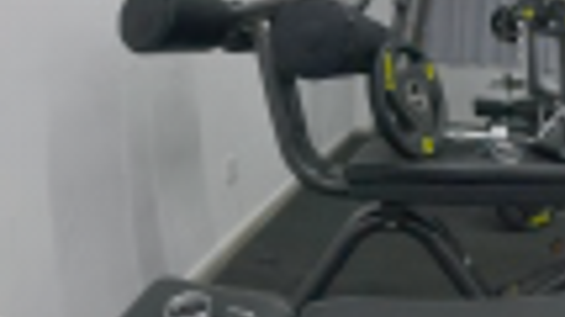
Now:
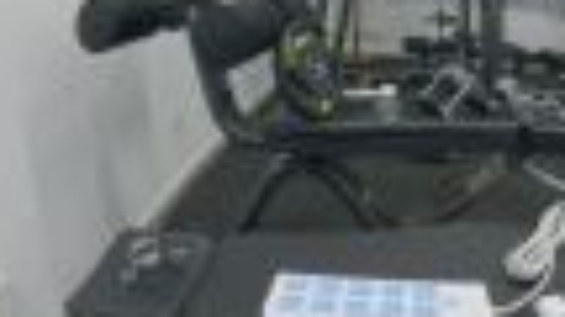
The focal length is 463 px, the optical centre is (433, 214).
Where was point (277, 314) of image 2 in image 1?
out of view
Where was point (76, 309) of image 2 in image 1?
out of view
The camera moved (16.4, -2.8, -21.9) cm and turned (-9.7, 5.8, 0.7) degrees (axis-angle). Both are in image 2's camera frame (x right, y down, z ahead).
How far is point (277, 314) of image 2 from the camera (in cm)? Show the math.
Match in image 1: out of view, so can't triangulate
Depth ≈ 55.7 cm
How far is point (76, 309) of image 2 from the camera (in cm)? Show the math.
Match in image 1: out of view, so can't triangulate
Depth ≈ 53.9 cm
